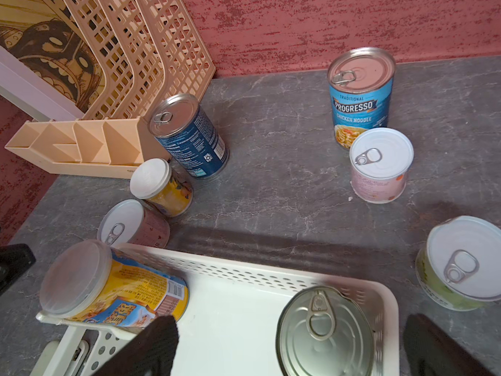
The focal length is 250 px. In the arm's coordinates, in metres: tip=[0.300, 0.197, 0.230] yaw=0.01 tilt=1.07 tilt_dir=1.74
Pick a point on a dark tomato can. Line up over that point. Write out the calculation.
Dark tomato can: pixel (325, 344)
Where the gripper would land: (327, 348)
Gap right in the picture ~ -0.002 m
Gap up in the picture ~ 0.003 m
Picture right, in the arm's axes = (cos(yaw), sin(yaw)) = (cos(0.01), sin(0.01)) = (1.000, 0.010)
Picture up, in the arm's axes = (-sin(yaw), cos(yaw)) = (-0.010, 1.000)
Move = gap right * picture right + gap up * picture up = -0.002 * (1.000, 0.010) + 0.003 * (-0.010, 1.000) = (-0.002, 0.003) m
New position = tip + move = (0.300, 0.197) + (-0.002, 0.003) = (0.298, 0.200) m
Distance to move = sqrt((-0.002)**2 + 0.003**2) = 0.004 m
Already lined up (within 0.02 m)? 0.004 < 0.02, so yes
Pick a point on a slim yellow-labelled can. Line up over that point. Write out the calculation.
Slim yellow-labelled can: pixel (118, 283)
Where the gripper would land: (327, 348)
Gap right in the picture ~ -0.197 m
Gap up in the picture ~ 0.051 m
Picture right, in the arm's axes = (cos(yaw), sin(yaw)) = (cos(0.01), sin(0.01)) = (1.000, 0.010)
Picture up, in the arm's axes = (-sin(yaw), cos(yaw)) = (-0.010, 1.000)
Move = gap right * picture right + gap up * picture up = -0.197 * (1.000, 0.010) + 0.051 * (-0.010, 1.000) = (-0.198, 0.049) m
New position = tip + move = (0.300, 0.197) + (-0.198, 0.049) = (0.102, 0.246) m
Distance to move = sqrt((-0.198)**2 + 0.049**2) = 0.204 m
Already lined up (within 0.02 m)? 0.204 >= 0.02, so no
